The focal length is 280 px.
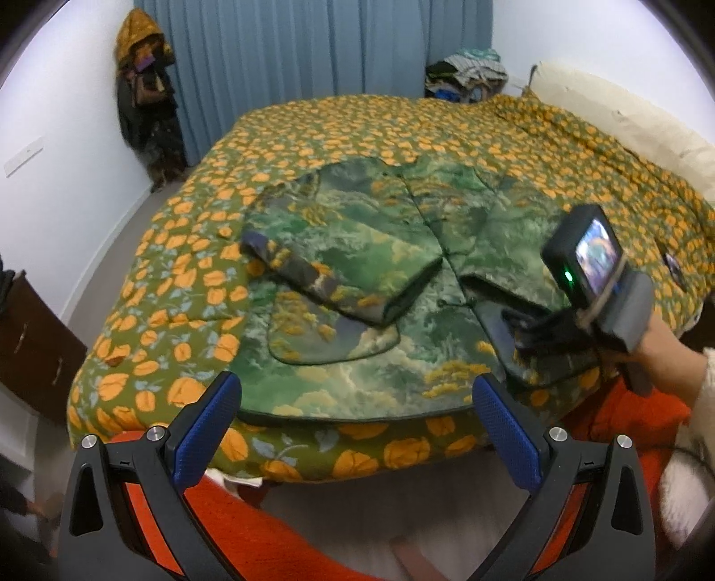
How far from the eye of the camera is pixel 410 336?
27.4 cm

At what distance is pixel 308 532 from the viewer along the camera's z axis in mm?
468

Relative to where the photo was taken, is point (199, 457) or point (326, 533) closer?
point (199, 457)

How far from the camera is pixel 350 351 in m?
0.261

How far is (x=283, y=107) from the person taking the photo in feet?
4.289

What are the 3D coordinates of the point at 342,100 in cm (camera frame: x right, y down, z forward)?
(-6.9, -117.7, 135.7)

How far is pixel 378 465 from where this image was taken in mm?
226

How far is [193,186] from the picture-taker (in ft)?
2.098

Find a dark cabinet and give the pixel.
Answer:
[31,344]

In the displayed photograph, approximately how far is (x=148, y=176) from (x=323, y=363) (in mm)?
2814

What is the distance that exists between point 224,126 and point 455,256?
2647mm

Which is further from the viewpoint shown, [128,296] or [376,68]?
[376,68]

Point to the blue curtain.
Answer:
(291, 53)

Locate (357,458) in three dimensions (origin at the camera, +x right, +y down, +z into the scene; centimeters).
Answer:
(0.3, 14.9, 22.3)

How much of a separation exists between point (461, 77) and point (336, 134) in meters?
1.918

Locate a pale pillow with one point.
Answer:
(626,116)

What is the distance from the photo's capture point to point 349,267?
1.061ft

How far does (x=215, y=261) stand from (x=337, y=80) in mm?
2365

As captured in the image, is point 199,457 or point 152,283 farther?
point 152,283

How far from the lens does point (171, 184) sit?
2038 mm
